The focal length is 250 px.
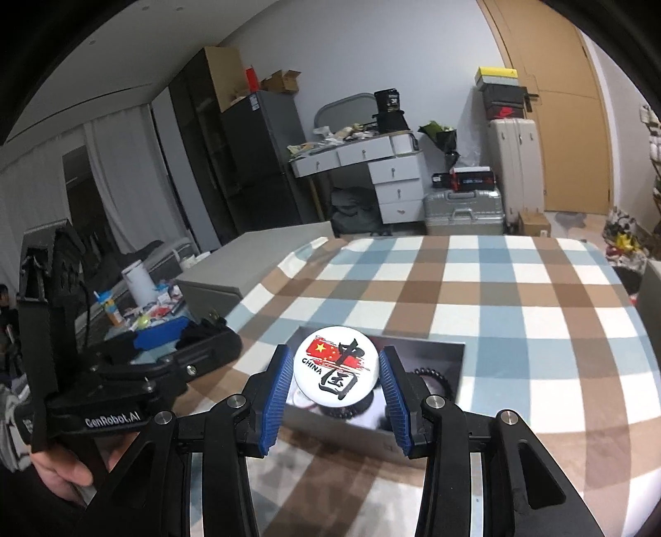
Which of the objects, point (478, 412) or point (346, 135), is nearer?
point (478, 412)

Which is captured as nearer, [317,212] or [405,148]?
[405,148]

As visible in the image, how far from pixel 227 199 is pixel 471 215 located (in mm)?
2268

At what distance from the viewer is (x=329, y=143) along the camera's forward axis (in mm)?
1640

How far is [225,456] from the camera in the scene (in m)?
0.052

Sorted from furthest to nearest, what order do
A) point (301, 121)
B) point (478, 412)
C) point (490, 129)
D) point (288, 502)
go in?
point (301, 121) → point (490, 129) → point (478, 412) → point (288, 502)

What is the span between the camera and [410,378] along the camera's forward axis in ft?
0.300

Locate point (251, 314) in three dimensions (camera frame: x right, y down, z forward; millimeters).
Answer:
(-163, 53, 469)

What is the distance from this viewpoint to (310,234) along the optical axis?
0.664 metres

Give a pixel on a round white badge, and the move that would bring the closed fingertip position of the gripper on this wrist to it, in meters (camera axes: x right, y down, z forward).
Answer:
(336, 365), offset (-0.002, 0.001, -0.012)

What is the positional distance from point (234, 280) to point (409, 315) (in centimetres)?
37.7

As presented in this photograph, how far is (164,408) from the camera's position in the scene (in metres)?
0.091

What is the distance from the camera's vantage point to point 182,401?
30.0 centimetres

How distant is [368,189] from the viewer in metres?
2.000

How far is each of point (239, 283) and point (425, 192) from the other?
1.297m

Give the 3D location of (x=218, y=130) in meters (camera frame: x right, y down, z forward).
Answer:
(-1.146, -1.514, 1.937)

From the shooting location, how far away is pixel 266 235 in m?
0.794

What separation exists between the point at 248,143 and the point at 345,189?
3.081 ft
